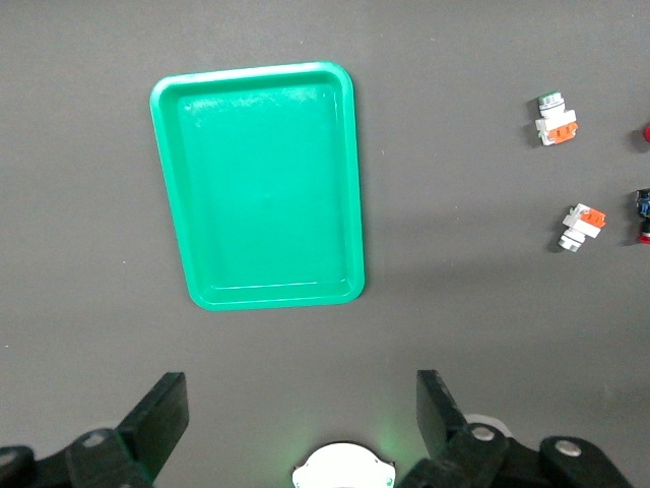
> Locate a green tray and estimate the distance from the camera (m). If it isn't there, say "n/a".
column 259, row 183, 0.561 meters
